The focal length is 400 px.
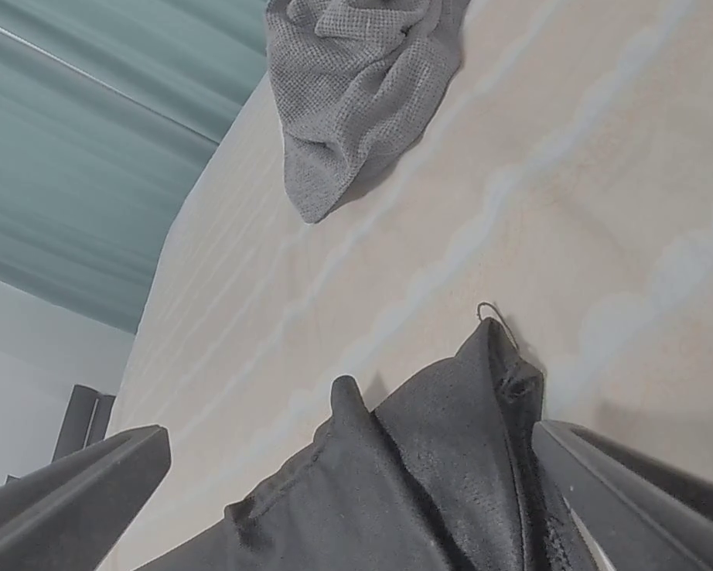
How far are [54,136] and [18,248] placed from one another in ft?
2.89

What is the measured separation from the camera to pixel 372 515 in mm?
148

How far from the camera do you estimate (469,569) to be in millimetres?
112

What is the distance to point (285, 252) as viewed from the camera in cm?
35.1

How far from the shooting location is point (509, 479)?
11.5cm

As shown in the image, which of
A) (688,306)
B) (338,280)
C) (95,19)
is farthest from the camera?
(95,19)

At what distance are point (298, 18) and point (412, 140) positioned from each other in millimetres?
120

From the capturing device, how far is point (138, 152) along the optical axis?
1.54 metres

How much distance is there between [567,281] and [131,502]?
0.14m

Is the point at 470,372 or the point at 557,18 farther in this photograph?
the point at 557,18

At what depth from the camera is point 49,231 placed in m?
1.80

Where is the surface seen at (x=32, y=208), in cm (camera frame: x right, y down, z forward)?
(-168.0, -35.4, 167.7)

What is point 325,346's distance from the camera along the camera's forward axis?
0.24 metres

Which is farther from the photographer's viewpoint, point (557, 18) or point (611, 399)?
point (557, 18)

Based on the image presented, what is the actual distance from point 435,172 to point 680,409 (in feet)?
0.54

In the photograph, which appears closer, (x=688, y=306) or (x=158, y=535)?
(x=688, y=306)

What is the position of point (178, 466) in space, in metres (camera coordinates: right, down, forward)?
(-0.187, 0.196, 0.391)

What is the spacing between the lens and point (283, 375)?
27.5 cm

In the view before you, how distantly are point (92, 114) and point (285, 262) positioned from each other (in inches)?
63.80

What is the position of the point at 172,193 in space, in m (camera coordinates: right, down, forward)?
(-0.858, -0.417, 1.725)

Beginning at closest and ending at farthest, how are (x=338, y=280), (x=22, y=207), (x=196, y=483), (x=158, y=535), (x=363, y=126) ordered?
(x=363, y=126)
(x=338, y=280)
(x=196, y=483)
(x=158, y=535)
(x=22, y=207)

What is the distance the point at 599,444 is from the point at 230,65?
63.20 inches

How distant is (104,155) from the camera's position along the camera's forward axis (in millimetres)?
1531
